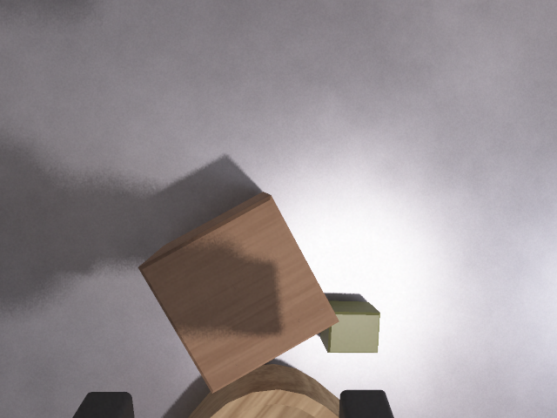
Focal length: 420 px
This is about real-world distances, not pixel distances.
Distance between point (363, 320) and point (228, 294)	3in
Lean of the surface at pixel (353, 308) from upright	1 degree
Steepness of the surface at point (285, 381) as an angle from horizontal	90 degrees
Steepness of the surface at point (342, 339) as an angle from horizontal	0 degrees
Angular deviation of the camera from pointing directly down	7 degrees
